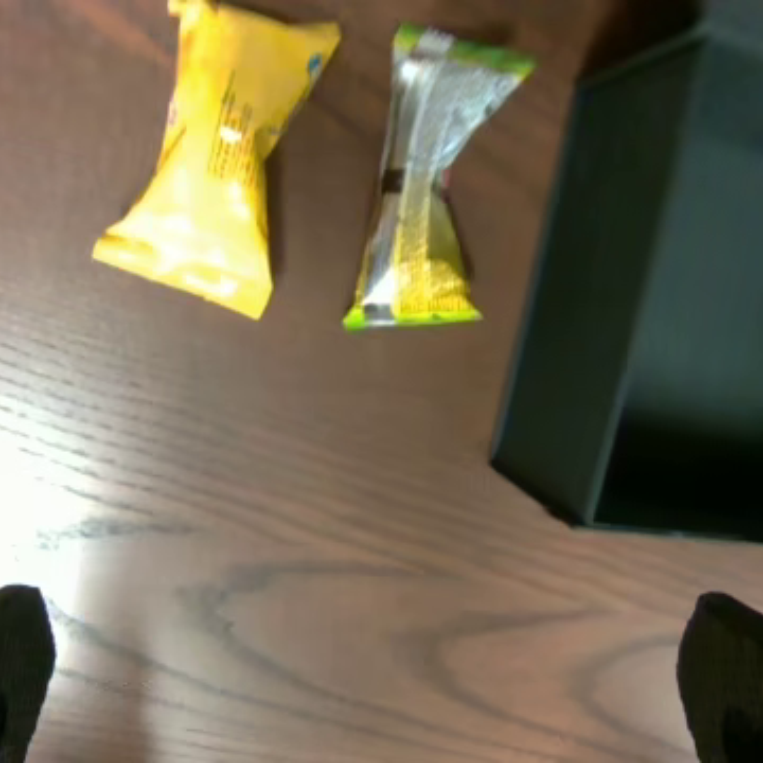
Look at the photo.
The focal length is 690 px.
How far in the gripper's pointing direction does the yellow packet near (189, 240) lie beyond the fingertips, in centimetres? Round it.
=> About 18 cm, forward only.
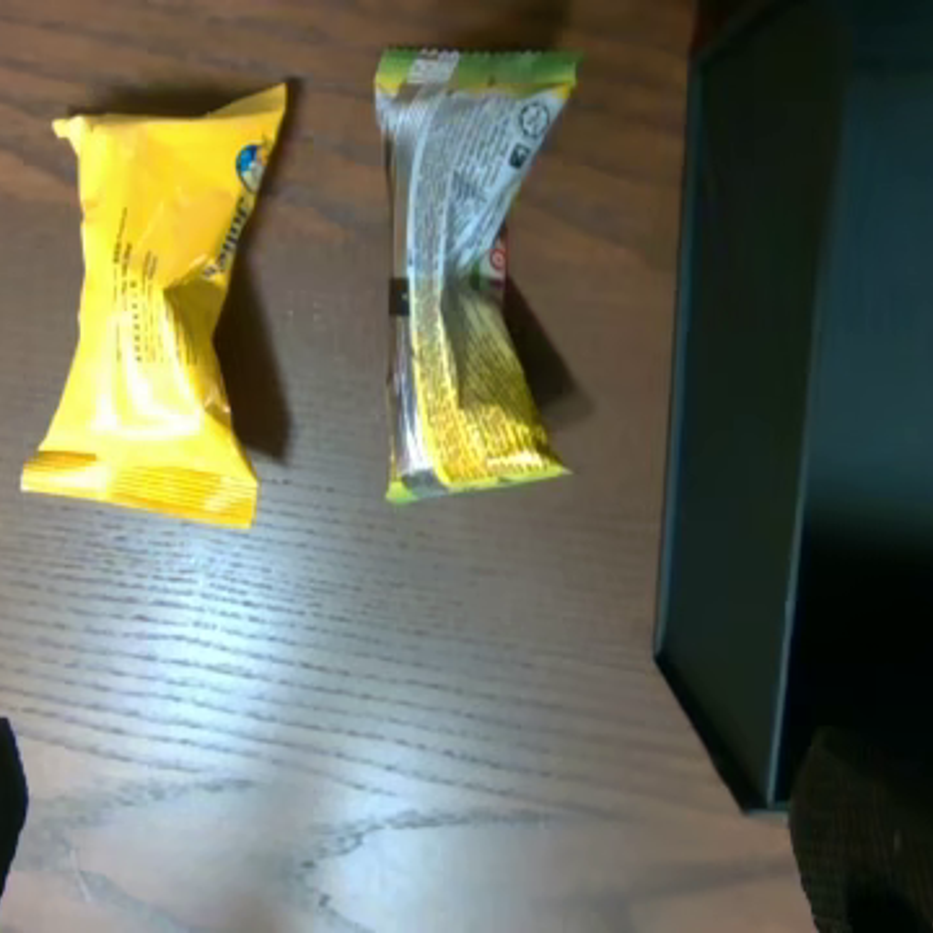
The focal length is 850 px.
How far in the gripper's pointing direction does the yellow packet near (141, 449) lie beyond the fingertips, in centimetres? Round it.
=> About 13 cm, forward only.
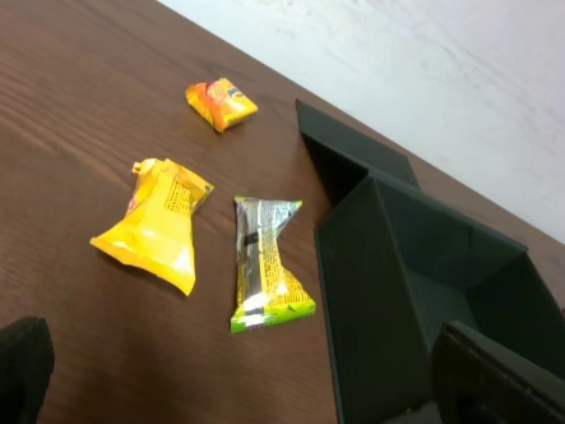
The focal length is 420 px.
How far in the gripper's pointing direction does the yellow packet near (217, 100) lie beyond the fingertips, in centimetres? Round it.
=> About 34 cm, forward only.
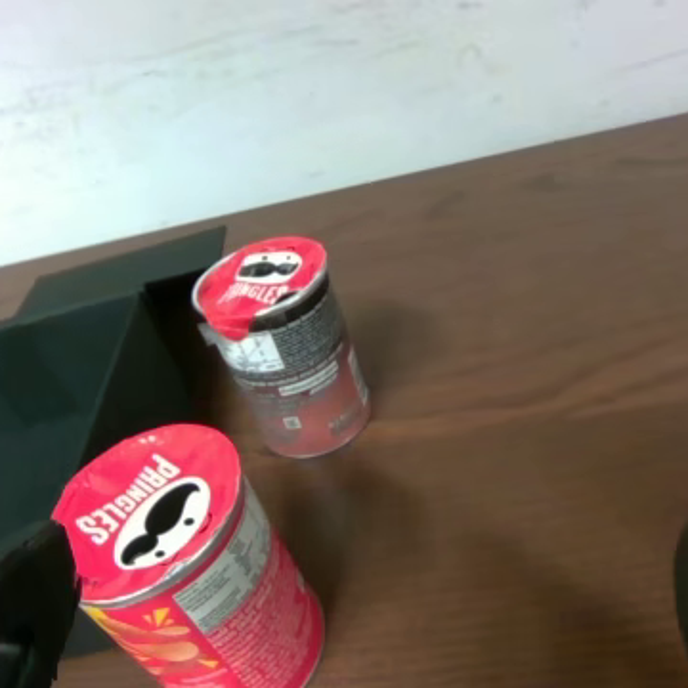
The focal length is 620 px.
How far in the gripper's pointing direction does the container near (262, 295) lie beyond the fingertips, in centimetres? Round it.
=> About 20 cm, forward only.
